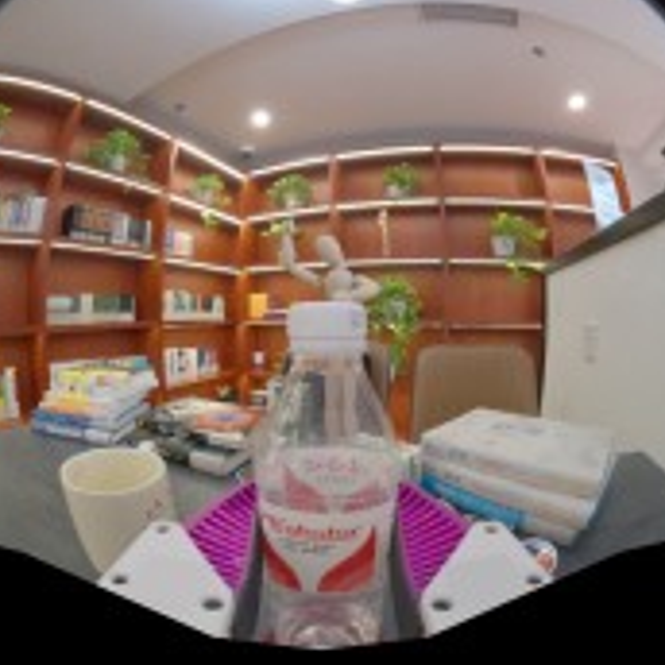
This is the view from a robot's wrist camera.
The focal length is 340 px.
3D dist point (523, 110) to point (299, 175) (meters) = 1.71
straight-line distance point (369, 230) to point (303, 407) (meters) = 2.40
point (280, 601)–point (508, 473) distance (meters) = 0.28
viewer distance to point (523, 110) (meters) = 1.56
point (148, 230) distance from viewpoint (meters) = 1.79
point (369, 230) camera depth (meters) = 2.37
